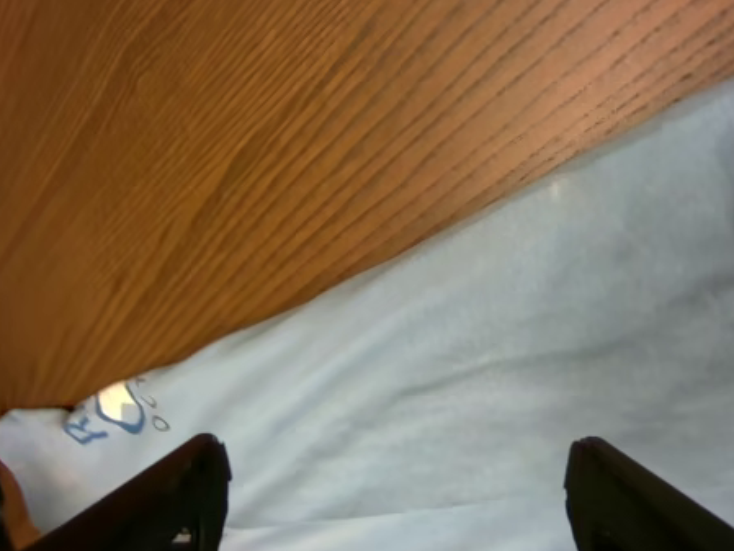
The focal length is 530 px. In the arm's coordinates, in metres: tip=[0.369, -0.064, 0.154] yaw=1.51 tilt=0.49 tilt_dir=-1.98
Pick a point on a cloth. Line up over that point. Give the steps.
Cloth: at (653, 309)
Where the gripper would land: (562, 261)
Offset right in the image ~ 0.039 m
Offset up in the image ~ -0.016 m
Image right, in the arm's axes = (cos(yaw), sin(yaw)) = (cos(1.51), sin(1.51)) = (0.061, 0.998)
Image up, in the arm's axes = (-sin(yaw), cos(yaw)) = (-0.998, 0.061)
Move = offset right * image right + offset up * image up = 0.039 * (0.061, 0.998) + (-0.016) * (-0.998, 0.061) = (0.018, 0.038) m
Goal = tip + move = (0.369, -0.064) + (0.018, 0.038) = (0.387, -0.026) m
Length of the move = sqrt(0.018**2 + 0.038**2) = 0.042 m
Lined up to begin with (within 0.02 m)? 0.042 >= 0.02, so no
